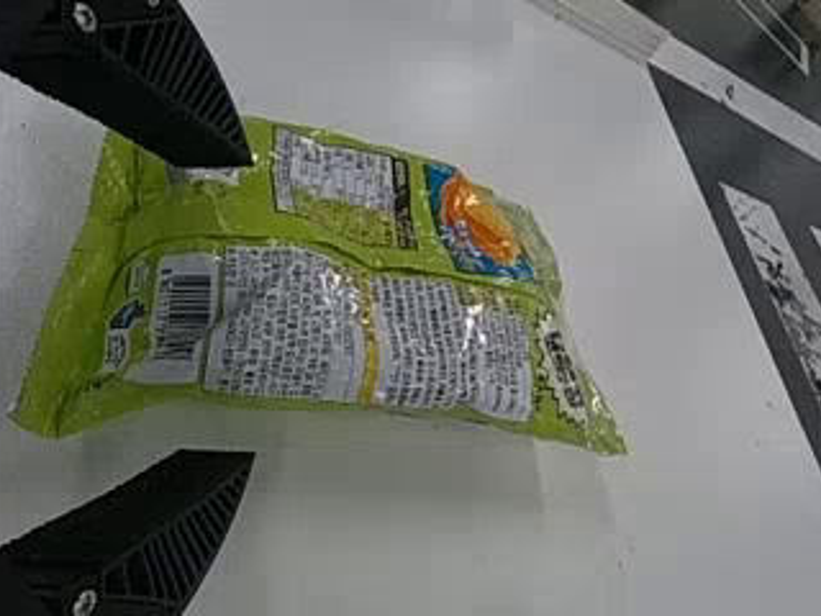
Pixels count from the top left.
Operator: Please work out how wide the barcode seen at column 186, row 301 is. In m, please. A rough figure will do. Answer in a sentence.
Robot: The width of the barcode seen at column 186, row 301 is 0.02m.
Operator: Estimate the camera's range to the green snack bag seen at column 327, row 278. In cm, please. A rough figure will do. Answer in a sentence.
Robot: In camera coordinates, the green snack bag seen at column 327, row 278 has a depth of 20cm.
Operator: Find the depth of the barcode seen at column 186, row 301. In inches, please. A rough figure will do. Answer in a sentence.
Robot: The z-distance from the camera to the barcode seen at column 186, row 301 is 7in.
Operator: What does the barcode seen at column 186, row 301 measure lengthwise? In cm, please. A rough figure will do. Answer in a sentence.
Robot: The longest measurement of the barcode seen at column 186, row 301 is around 3cm.
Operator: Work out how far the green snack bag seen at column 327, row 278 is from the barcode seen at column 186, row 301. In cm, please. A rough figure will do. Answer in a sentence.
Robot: Going straight from the green snack bag seen at column 327, row 278 to the barcode seen at column 186, row 301 covers 5cm.
